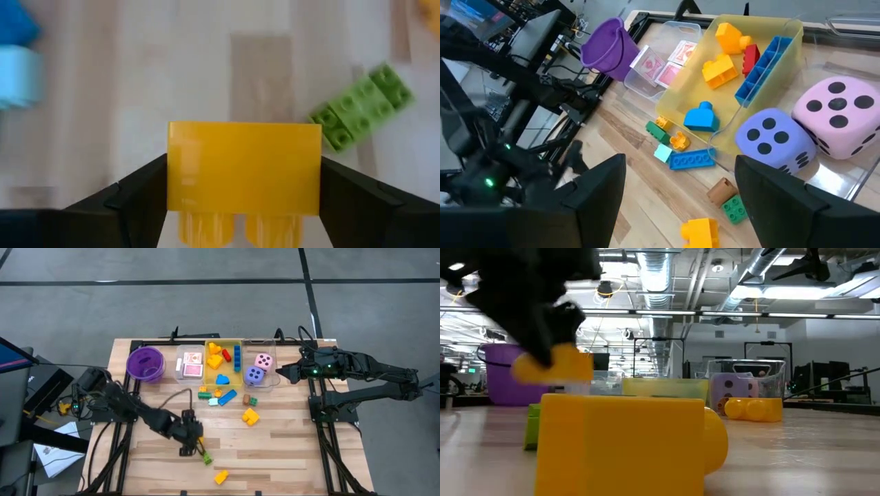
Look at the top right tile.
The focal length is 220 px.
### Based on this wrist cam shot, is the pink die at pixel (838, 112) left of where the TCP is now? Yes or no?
No

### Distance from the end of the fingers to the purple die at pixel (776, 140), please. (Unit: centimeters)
23.1 cm

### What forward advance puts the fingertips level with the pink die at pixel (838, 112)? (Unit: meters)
0.155 m

